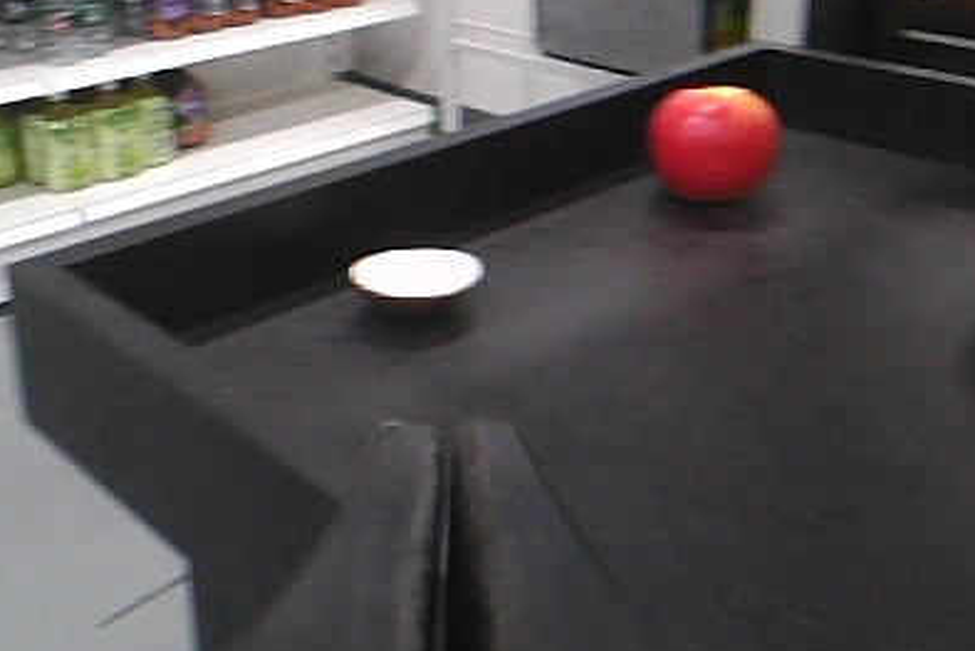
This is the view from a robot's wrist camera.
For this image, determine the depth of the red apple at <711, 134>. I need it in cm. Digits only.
91.7
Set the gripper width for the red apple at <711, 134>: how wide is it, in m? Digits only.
0.100
